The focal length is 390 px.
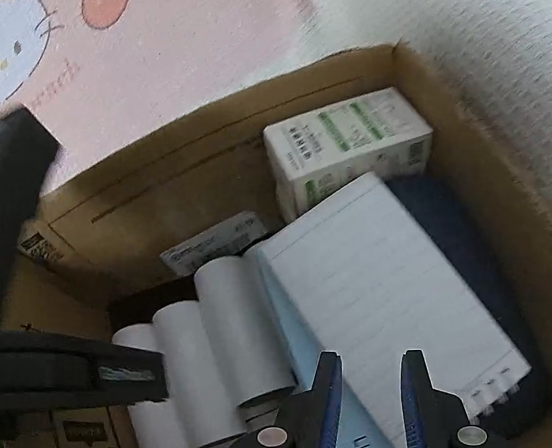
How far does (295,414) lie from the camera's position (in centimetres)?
8.6

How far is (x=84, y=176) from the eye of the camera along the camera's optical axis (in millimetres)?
210

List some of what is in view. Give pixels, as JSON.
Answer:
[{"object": "green-and-white carton", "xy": [348, 139]}, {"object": "lined white notepad", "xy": [396, 290]}]

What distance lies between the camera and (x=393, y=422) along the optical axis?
15.0cm

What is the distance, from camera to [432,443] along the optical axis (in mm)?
64

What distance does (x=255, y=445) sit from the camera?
0.073m

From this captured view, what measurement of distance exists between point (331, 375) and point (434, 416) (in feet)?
0.111

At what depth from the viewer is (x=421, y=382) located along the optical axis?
0.283ft

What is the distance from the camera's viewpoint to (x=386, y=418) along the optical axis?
0.498 ft

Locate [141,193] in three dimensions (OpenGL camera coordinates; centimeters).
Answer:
(-8.5, 2.0, -23.1)

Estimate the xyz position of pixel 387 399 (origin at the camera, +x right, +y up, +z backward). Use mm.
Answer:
(47, -79, -154)

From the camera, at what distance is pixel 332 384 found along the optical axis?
0.320ft
